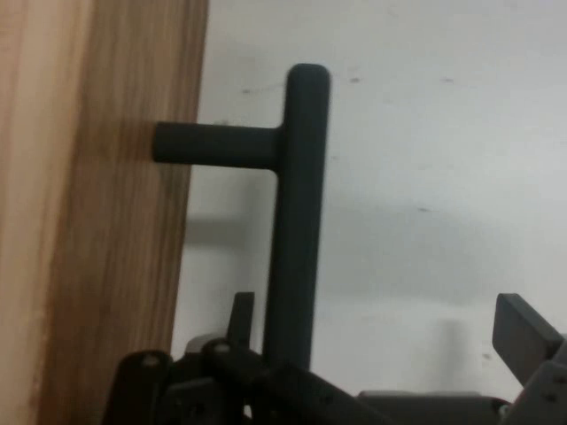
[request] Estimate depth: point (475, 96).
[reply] 24.9 cm.
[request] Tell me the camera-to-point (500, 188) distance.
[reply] 24.2 cm.
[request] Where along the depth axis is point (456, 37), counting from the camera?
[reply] 25.3 cm.
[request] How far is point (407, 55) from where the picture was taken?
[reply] 25.3 cm.
